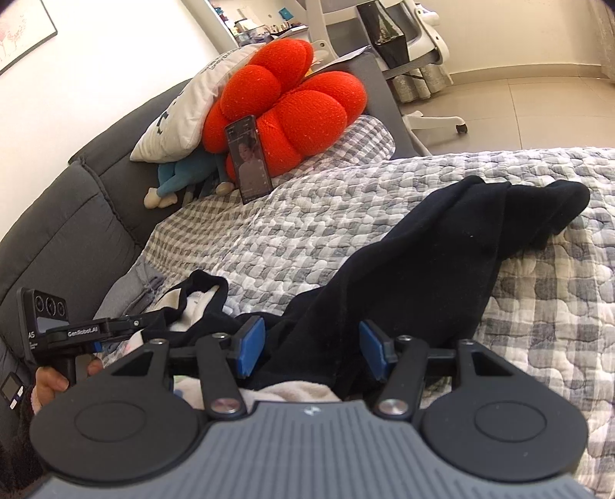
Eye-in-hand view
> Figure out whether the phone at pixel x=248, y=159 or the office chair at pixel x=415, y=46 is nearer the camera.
phone
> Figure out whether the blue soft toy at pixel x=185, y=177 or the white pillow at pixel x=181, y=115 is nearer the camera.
white pillow
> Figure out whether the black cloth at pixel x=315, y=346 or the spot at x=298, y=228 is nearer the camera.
black cloth at pixel x=315, y=346
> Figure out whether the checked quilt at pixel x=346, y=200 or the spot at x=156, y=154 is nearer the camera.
checked quilt at pixel x=346, y=200
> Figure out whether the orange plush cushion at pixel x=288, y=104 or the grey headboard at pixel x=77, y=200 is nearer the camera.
orange plush cushion
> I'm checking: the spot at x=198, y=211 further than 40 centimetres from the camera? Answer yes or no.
yes
